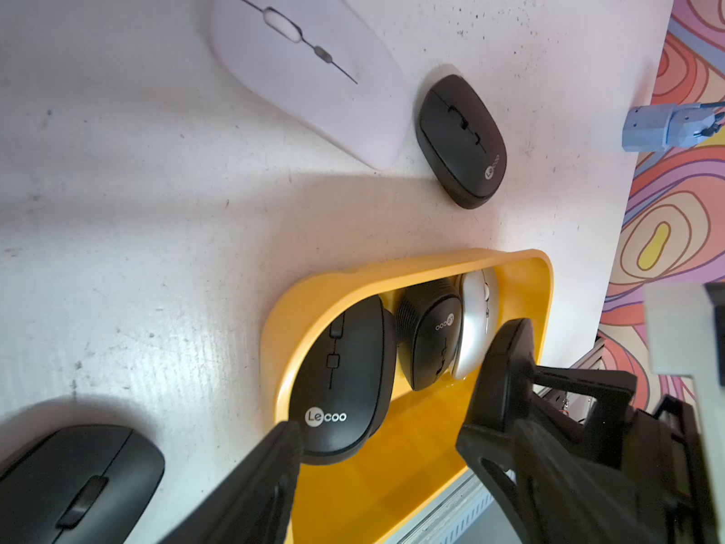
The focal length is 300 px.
Towing the black mouse at (458, 134) and the white mouse at (298, 50) away from the lens together, is the white mouse at (298, 50) the trailing one?
yes

If I want to set a napkin beside the black mouse at (458, 134) on the side facing the white mouse at (298, 50), which side of the black mouse at (458, 134) is that in the image, right or left?
left

If I tell someone standing where the camera is to look right of the white mouse at (298, 50) to find the black mouse at (458, 134), is that correct advice?
yes

Towing the white mouse at (298, 50) and the black mouse at (458, 134) away from the lens together, is the black mouse at (458, 134) the trailing one?
no

